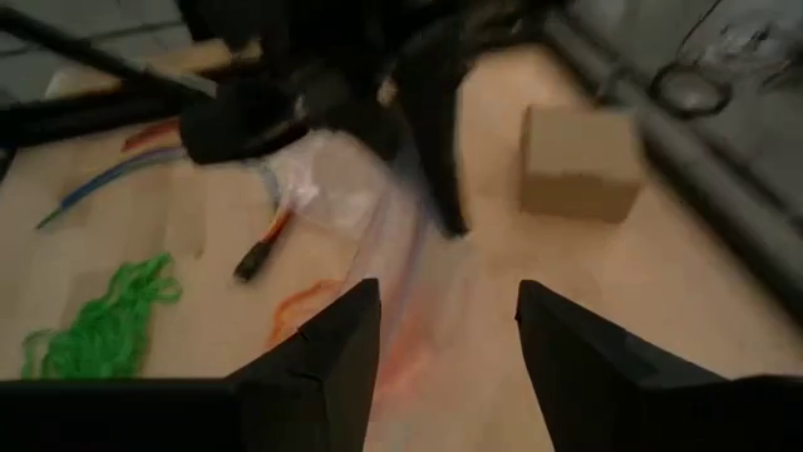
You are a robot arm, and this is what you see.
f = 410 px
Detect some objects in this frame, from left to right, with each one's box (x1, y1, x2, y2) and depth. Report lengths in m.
- green string bundle: [21, 254, 182, 379], 0.328 m
- orange string: [266, 280, 341, 349], 0.355 m
- brown cardboard box: [521, 107, 642, 222], 0.375 m

